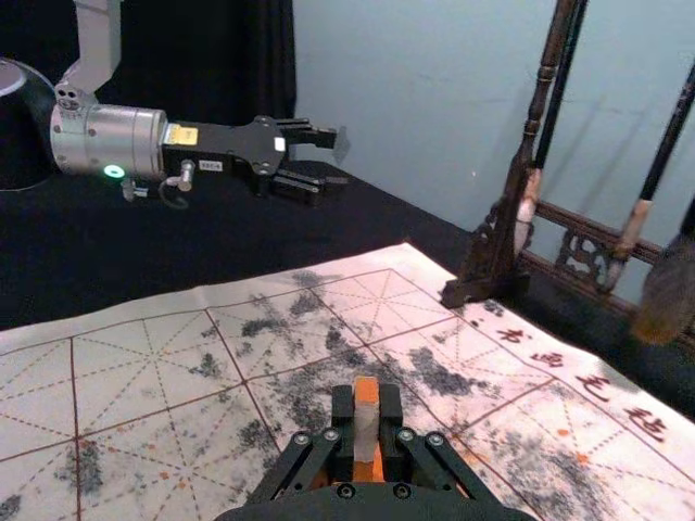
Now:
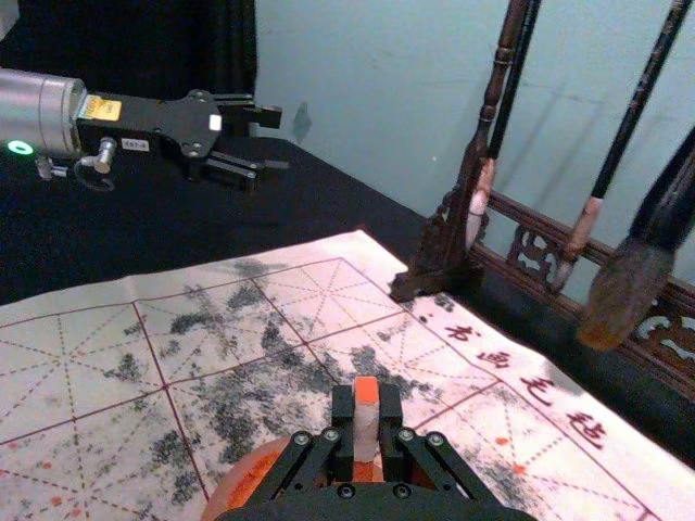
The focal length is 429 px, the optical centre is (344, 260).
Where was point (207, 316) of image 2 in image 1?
[273, 321]
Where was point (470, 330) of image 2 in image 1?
[521, 333]
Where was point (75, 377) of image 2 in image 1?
[164, 373]
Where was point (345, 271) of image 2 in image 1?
[396, 281]
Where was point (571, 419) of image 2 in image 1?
[630, 414]
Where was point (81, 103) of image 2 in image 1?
[165, 131]
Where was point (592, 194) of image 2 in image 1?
[640, 197]
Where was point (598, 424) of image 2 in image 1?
[658, 420]
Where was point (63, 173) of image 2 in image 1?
[144, 193]
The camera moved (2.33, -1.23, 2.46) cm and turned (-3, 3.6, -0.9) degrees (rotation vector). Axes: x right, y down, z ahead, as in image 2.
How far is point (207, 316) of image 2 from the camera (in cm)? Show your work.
Same point in image 1: (273, 321)
Lens distortion: small
With the camera's turn undone = (273, 321) rotated by (3, -3.6, 0.9) degrees = (245, 298)
Disparity in x = 245 - 207 = 38 px
Pixels from centre = 245 - 344 = -99 px
Depth = (focal length × move right - pixels from centre × move ahead) / disparity = (429 × 2.33 - (-99) × 2.46) / 38 = (999.57 - (-243.54)) / 38 = 1243.11 / 38 = 32.7 cm
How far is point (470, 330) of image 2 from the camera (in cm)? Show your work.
Same point in image 1: (521, 333)
Lens distortion: small
With the camera's turn undone = (521, 333) rotated by (3, -3.6, 0.9) degrees = (488, 311)
Disparity in y = 311 - 330 = -19 px
Pixels from centre = 311 - 260 = 51 px
Depth = (focal length × move down - pixels from centre × move ahead) / disparity = (429 × (-1.23) - 51 × 2.46) / (-19) = (-527.67 - 125.46) / (-19) = -653.13 / (-19) = 34.4 cm
